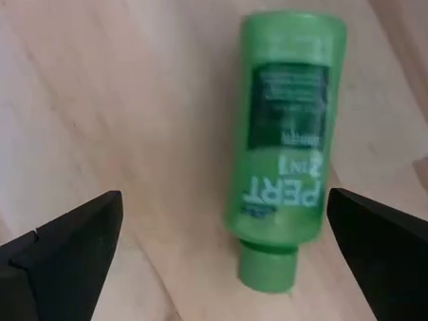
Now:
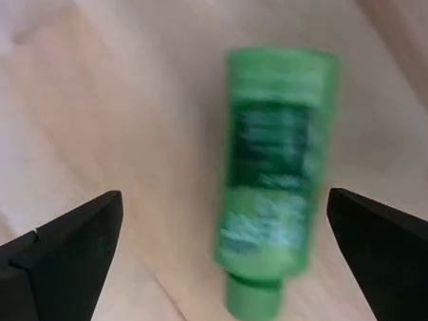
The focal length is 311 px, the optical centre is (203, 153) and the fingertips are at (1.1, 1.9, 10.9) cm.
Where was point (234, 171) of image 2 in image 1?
[250, 135]
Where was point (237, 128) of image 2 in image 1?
[256, 91]
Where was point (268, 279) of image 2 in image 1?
[284, 245]
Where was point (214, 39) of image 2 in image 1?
[229, 6]
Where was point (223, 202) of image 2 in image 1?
[239, 167]
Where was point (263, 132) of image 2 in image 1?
[284, 92]
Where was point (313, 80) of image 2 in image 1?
[327, 42]
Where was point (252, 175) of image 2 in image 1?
[274, 135]
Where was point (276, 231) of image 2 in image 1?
[298, 192]
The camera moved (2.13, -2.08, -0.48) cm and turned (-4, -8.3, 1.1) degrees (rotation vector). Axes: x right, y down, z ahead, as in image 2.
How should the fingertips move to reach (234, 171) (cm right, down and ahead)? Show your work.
Same point in image 1: (250, 135)
Lens distortion: small
Without the rotation = (250, 135) rotated by (4, 8.3, -1.1) degrees = (297, 111)
Shift in x = 297 - 234 = 63 px
Pixels from centre = 297 - 203 = 94 px
Depth = (focal length · move right - pixels from centre · move ahead) / shift = (311 · 2.13 - 94 · (-0.48)) / 63 = (662.43 - (-45.12)) / 63 = 707.55 / 63 = 11.2 cm
Right of the camera = (x - centre x) · depth / focal length = (234 - 203) · 11.2 / 311 = 1.1 cm
Down from the camera = (y - centre y) · depth / focal length = (171 - 153) · 11.2 / 311 = 0.6 cm
From the fingertips = (right, down, depth) - fingertips = (1.1, 0.6, 11.2) - (1.1, 1.9, 10.9) = (0.0, -1.3, 0.3) cm
Would closing now pinch that exact spot? maybe
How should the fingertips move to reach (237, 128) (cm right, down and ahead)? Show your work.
Same point in image 1: (256, 91)
Lens distortion: small
Without the rotation = (256, 91) rotated by (4, 8.3, -1.1) degrees = (304, 64)
Shift in x = 304 - 237 = 67 px
Pixels from centre = 304 - 203 = 101 px
Depth = (focal length · move right - pixels from centre · move ahead) / shift = (311 · 2.13 - 101 · (-0.48)) / 67 = (662.43 - (-48.48)) / 67 = 710.91 / 67 = 10.6 cm
Right of the camera = (x - centre x) · depth / focal length = (237 - 203) · 10.6 / 311 = 1.2 cm
Down from the camera = (y - centre y) · depth / focal length = (128 - 153) · 10.6 / 311 = -0.9 cm
From the fingertips = (right, down, depth) - fingertips = (1.2, -0.9, 10.6) - (1.1, 1.9, 10.9) = (0.1, -2.8, -0.3) cm
Would closing now pinch that exact spot? no
